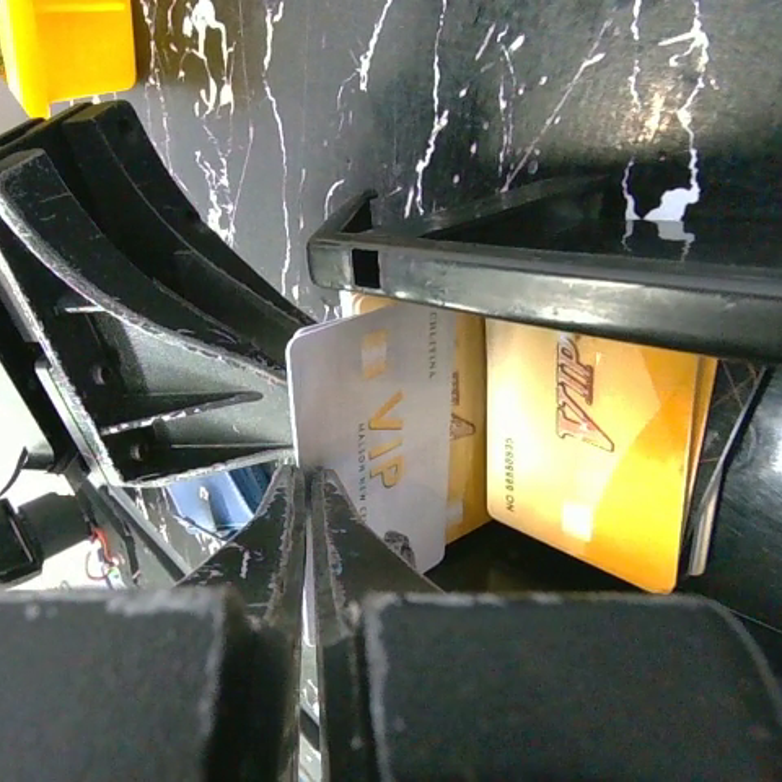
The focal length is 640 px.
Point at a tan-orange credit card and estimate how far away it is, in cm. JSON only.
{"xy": [590, 414], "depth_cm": 15.5}
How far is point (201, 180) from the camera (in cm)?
29.1
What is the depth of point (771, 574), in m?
0.150
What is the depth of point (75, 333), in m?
0.176
